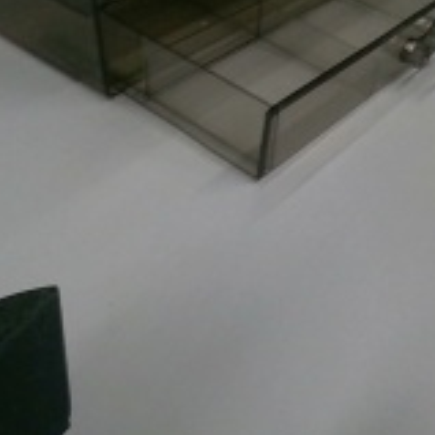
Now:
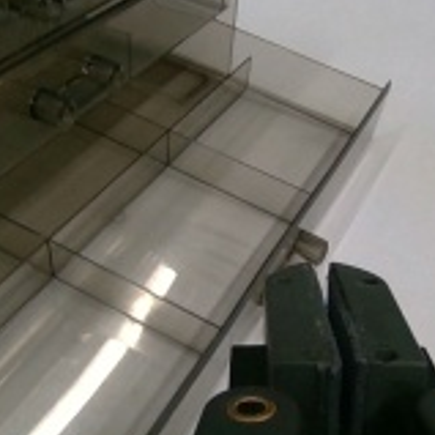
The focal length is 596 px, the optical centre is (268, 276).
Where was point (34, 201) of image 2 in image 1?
[245, 1]
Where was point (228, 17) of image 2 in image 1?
out of view
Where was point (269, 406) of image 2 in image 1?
on the gripper
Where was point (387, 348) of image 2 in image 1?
on the gripper
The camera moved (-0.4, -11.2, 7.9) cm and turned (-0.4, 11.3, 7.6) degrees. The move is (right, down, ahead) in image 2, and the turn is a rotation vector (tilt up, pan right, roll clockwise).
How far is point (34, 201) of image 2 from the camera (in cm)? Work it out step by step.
Match in image 1: (245, 1)
Lens distortion: small
Without the rotation = (245, 1) rotated by (0.4, -11.3, -7.6) degrees = (86, 0)
Parallax in y = 0 - 201 = -201 px
Pixels from centre = 0 - 276 = -276 px
Depth = (focal length * move down - pixels from centre * move ahead) / parallax = (596 * (-11.2) - (-276) * 7.9) / (-201) = (-6675.2 - (-2180.4)) / (-201) = -4494.8 / (-201) = 22.4 cm
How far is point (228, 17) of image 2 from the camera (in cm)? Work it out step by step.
Match in image 1: out of view, so can't triangulate
Depth by eye ≈ 27.1 cm
